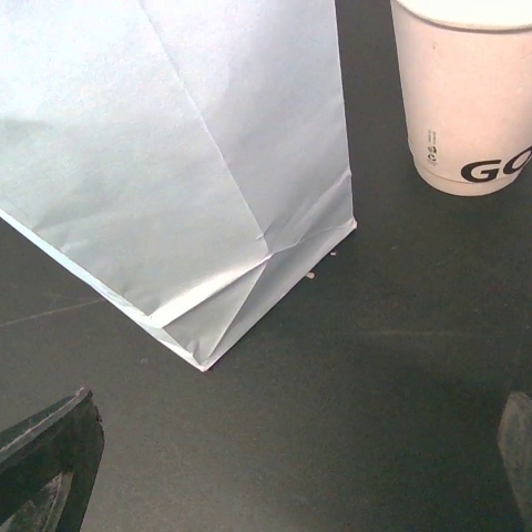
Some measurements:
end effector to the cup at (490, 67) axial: 0.101 m.
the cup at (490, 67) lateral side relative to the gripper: Right.
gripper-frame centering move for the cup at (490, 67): 0.068 m right, 0.069 m up.
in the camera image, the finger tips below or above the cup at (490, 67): Below.
